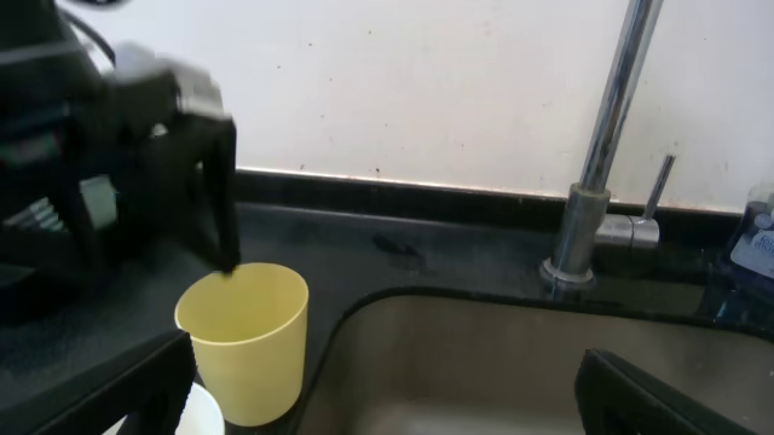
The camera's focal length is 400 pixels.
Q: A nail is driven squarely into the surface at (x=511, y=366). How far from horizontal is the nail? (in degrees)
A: 7 degrees.
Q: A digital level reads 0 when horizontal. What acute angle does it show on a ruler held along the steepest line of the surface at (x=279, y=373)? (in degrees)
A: 86 degrees.
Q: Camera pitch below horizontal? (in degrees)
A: 28 degrees.
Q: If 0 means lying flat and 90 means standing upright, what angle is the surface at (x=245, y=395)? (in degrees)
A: 87 degrees.
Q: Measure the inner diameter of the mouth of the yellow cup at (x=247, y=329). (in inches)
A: 2.6 inches.
